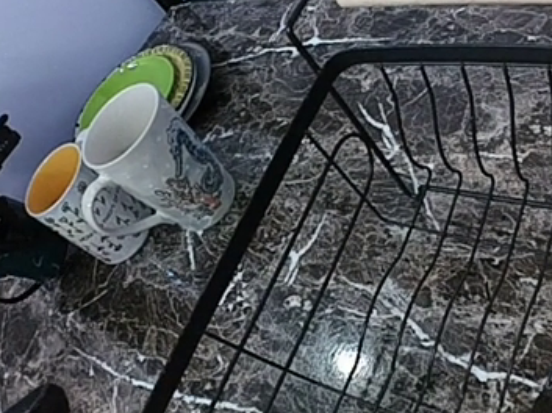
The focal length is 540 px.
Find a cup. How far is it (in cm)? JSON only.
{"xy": [139, 144], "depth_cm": 42.9}
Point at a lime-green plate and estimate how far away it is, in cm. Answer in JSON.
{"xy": [146, 68], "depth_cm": 68.8}
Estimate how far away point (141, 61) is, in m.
0.697
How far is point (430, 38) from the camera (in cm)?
53.0
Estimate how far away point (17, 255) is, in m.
0.535
